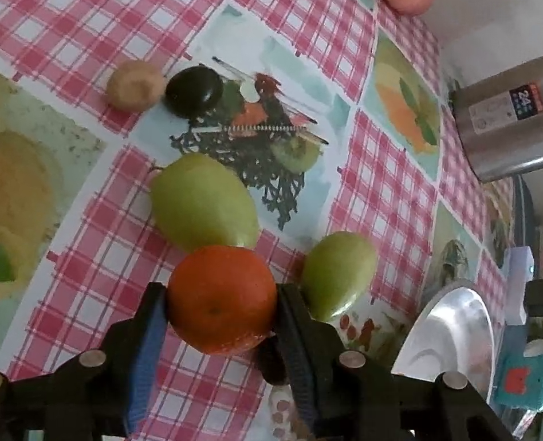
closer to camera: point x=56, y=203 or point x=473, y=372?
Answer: Point x=56, y=203.
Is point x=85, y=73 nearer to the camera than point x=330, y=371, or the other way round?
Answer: Point x=330, y=371.
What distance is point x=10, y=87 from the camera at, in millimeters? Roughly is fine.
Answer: 117 mm.
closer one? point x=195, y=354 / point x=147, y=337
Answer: Point x=147, y=337.
